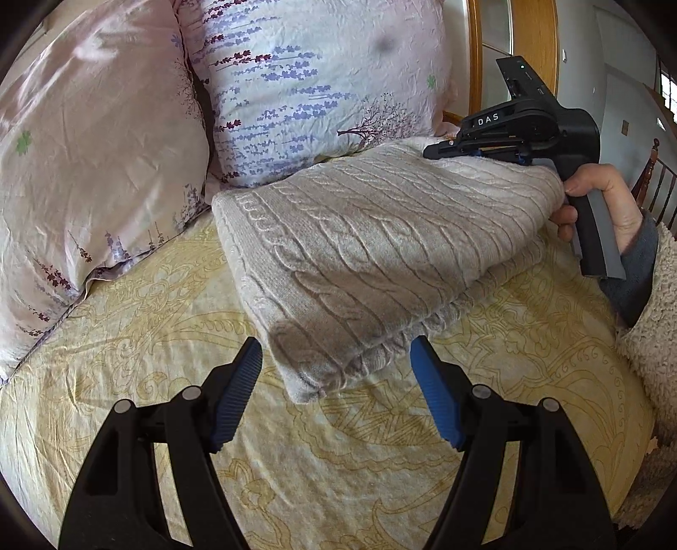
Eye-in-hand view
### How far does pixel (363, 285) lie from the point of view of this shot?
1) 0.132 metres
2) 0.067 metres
1) 0.132 metres

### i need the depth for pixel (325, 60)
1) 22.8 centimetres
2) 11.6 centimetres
1) 22.8 centimetres

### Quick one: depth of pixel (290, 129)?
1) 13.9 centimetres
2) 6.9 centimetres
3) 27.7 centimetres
3) 27.7 centimetres

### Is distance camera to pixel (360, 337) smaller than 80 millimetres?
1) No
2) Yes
1) No

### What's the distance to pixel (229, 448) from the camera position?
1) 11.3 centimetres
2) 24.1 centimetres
1) 11.3 centimetres

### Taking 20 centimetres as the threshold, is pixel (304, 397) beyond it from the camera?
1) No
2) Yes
1) No

